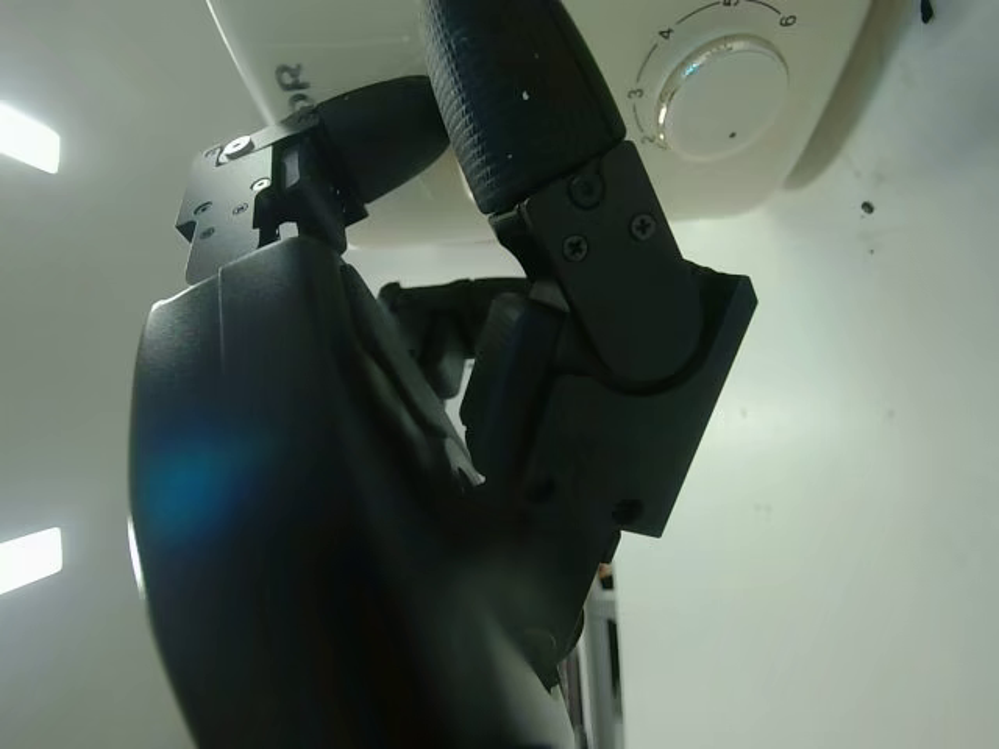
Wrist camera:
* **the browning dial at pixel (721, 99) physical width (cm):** 3
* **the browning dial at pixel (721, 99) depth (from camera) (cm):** 11
